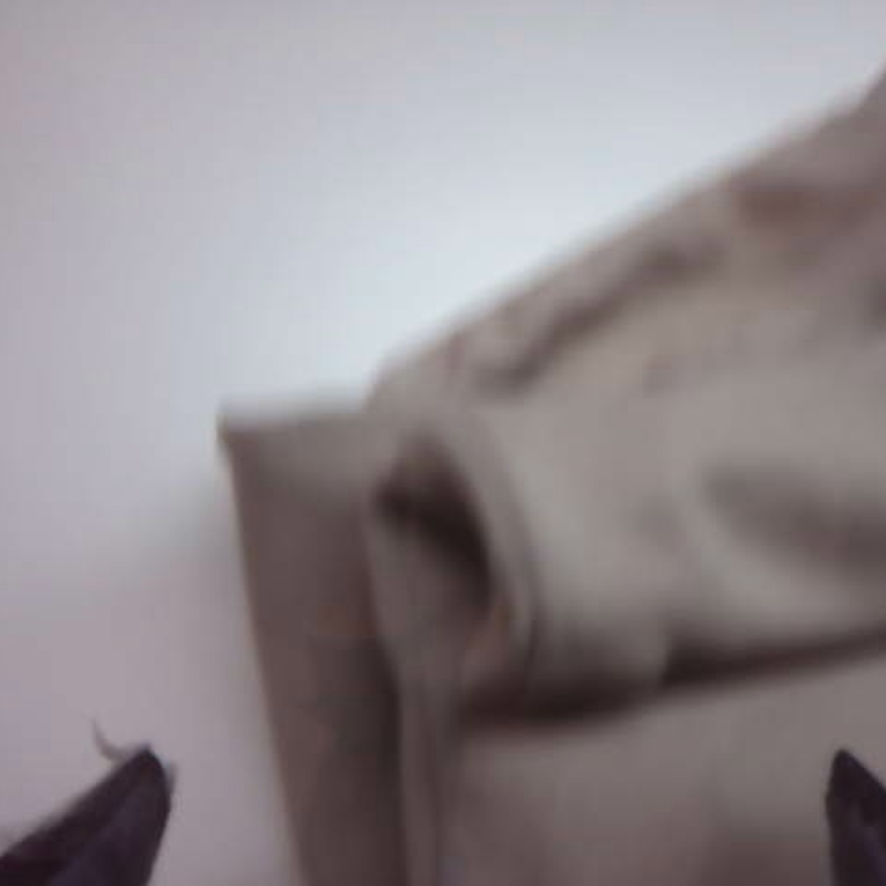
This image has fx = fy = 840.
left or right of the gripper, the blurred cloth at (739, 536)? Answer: right
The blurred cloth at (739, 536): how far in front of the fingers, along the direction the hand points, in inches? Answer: ~1.4 inches
